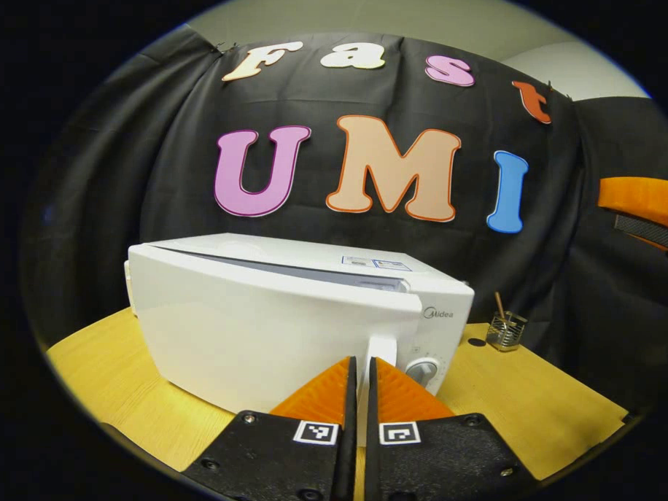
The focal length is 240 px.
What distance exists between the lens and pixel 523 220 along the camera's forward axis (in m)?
0.536

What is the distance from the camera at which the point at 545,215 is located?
1.667 feet

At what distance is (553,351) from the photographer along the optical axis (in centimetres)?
52.1

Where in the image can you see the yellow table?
(527, 408)

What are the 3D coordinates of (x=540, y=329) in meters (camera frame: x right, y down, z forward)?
(0.776, 0.340, 0.576)

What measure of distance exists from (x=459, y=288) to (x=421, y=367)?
0.335 ft

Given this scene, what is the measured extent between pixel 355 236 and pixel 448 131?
433mm

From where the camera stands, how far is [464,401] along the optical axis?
0.263 meters

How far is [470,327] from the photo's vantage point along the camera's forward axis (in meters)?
0.591

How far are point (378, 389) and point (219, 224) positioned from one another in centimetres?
65.9

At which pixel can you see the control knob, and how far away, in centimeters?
(424, 369), 19.8 centimeters

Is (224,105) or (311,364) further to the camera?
(224,105)

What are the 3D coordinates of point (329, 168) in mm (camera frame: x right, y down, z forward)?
(-17, -233, 556)

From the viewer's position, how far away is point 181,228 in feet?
2.073

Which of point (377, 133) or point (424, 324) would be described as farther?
point (377, 133)

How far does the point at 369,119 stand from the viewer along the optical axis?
0.527m

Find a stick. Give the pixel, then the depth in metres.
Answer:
(499, 305), 0.481 metres

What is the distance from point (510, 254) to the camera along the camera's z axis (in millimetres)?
551

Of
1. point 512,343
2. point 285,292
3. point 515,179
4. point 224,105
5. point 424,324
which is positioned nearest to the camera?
point 285,292

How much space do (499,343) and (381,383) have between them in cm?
54.1

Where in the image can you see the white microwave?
(250, 328)
